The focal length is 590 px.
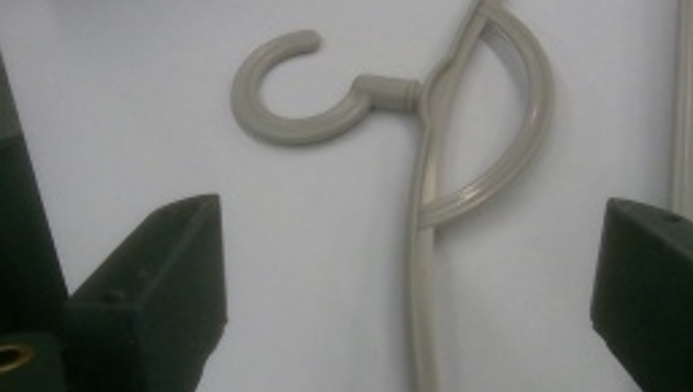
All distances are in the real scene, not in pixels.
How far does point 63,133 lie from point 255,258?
111mm

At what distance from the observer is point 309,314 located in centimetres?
20.7

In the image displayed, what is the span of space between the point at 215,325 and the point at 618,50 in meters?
0.235

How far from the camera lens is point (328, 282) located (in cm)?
21.3

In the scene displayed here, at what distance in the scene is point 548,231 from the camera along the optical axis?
216 mm

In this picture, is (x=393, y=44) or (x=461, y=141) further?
(x=393, y=44)

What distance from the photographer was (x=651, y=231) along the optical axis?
8.7 cm

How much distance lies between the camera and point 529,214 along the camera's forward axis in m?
0.220

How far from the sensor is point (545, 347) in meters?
0.194

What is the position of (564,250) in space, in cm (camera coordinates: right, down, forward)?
(7.9, 2.0, 21.2)

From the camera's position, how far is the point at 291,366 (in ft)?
0.651

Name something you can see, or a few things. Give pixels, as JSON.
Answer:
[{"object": "hanger", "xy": [415, 231]}]

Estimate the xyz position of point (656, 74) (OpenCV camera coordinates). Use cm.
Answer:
(13.4, -5.3, 25.1)

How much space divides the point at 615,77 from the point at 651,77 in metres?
0.015

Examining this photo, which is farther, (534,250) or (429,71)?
(429,71)

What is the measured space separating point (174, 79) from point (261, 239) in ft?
0.317

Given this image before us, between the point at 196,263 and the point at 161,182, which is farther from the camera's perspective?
the point at 161,182

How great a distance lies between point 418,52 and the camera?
26.8cm
